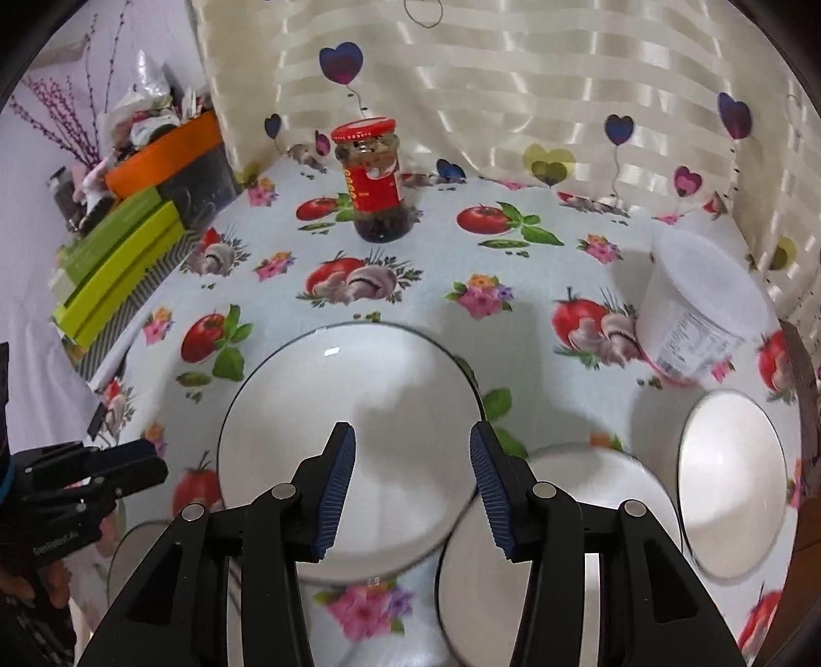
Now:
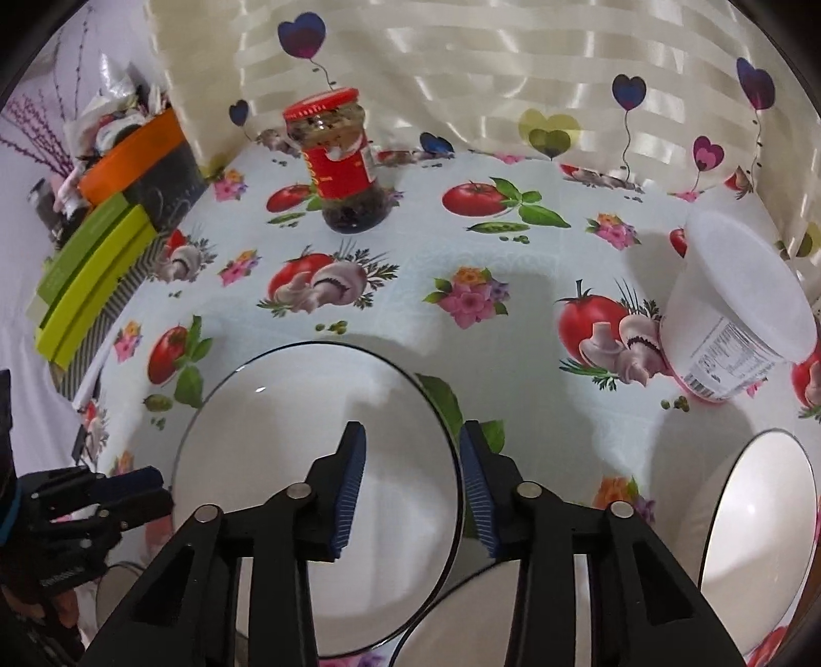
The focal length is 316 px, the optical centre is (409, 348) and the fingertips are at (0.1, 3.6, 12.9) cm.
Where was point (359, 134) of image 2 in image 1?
[394, 158]
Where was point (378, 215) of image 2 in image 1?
[403, 228]
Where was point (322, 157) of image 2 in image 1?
[362, 176]
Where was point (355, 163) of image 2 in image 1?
[389, 183]
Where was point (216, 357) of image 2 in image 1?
[257, 339]
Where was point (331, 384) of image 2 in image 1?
[372, 361]
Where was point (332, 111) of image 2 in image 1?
[375, 138]
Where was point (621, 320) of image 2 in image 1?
[603, 318]
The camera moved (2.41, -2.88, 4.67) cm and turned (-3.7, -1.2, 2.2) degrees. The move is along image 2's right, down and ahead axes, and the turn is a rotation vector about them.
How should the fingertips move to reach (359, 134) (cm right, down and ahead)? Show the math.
In image 1: (394, 158)
Lens distortion: too large to triangulate
Estimated depth ≈ 21.6 cm
Right of the camera ≈ -4.1 cm
Down from the camera ≈ -17.8 cm
Offset = (right, down, depth) − fingertips = (-4.1, -17.8, 21.6) − (0.1, 3.6, 12.9) = (-4.2, -21.4, 8.7) cm
Between the fingers? no
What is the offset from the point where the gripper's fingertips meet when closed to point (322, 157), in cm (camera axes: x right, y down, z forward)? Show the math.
In image 1: (362, 176)
Lens distortion: too large to triangulate
Estimated depth ≈ 21.8 cm
Right of the camera ≈ -7.1 cm
Down from the camera ≈ -15.7 cm
Offset = (right, down, depth) − fingertips = (-7.1, -15.7, 21.8) − (0.1, 3.6, 12.9) = (-7.2, -19.3, 8.9) cm
Between the fingers? no
